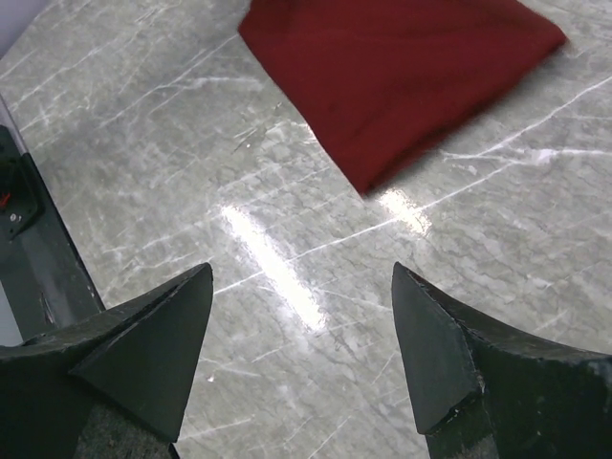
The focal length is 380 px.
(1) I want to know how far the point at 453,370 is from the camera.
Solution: The point at 453,370 sits about 8.3 centimeters away.
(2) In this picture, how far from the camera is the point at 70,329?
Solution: It's 8.6 centimeters away.
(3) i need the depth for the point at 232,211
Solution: About 40.2 centimeters.
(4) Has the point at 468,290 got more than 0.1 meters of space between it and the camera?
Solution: Yep
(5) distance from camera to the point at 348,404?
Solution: Its depth is about 31.9 centimeters.
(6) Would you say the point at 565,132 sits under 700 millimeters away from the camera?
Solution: Yep
